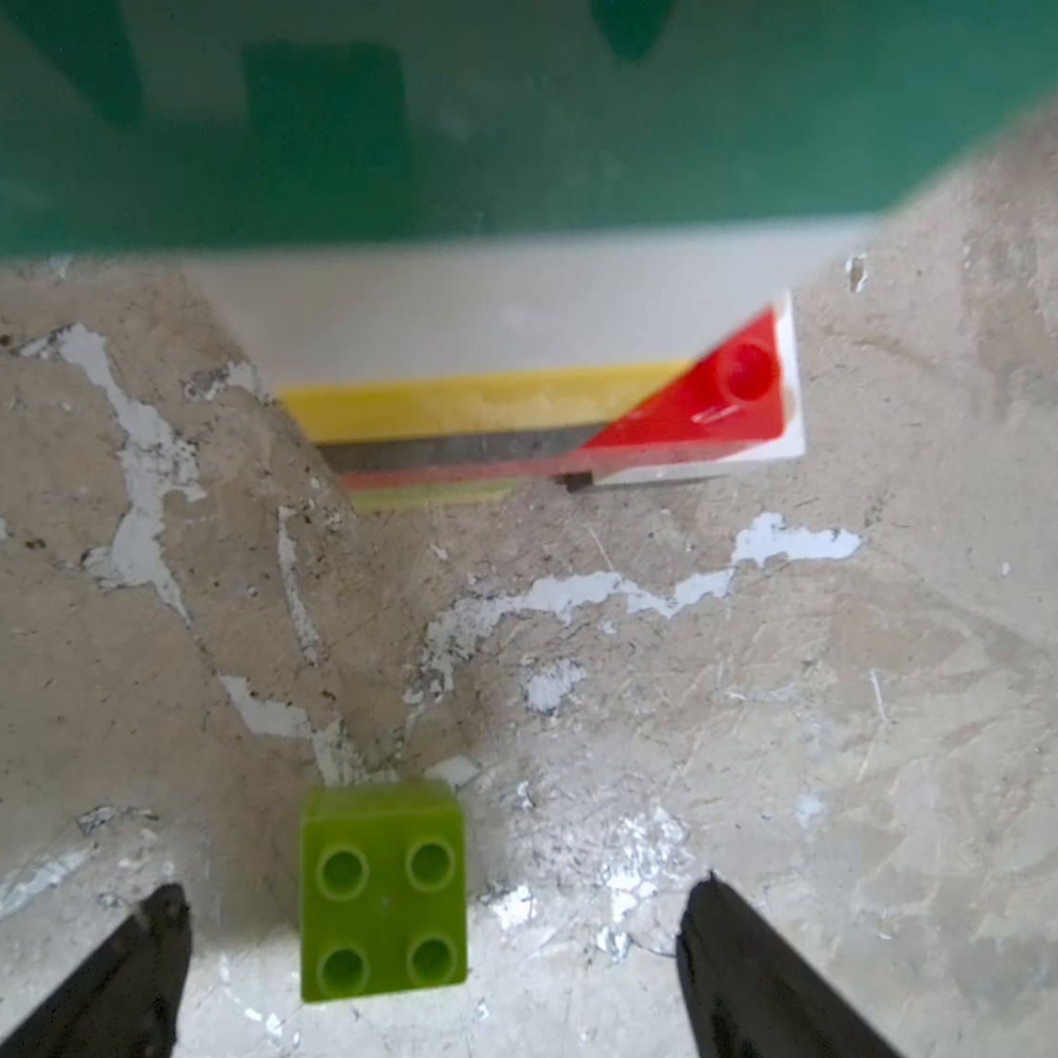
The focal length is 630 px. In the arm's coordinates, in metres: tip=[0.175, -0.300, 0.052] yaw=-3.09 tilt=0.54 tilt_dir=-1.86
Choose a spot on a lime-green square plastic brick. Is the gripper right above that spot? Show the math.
Lime-green square plastic brick: pixel (383, 906)
Where the gripper would land: (424, 844)
Error right in the image ≈ -0.008 m
Error up in the image ≈ -0.010 m
Image right, in the arm's axes = (cos(yaw), sin(yaw)) = (cos(-3.09), sin(-3.09)) = (-0.999, -0.052)
Image up, in the arm's axes = (-sin(yaw), cos(yaw)) = (0.052, -0.999)
Move = error right · image right + error up · image up = -0.008 · (-0.999, -0.052) + (-0.010) · (0.052, -0.999) = (0.007, 0.010) m
Target = tip + move = (0.175, -0.300) + (0.007, 0.010) = (0.182, -0.290) m
Length of the move = √(0.007² + 0.010²) = 0.012 m
Lined up (within 0.02 m)? 0.012 < 0.02, so yes
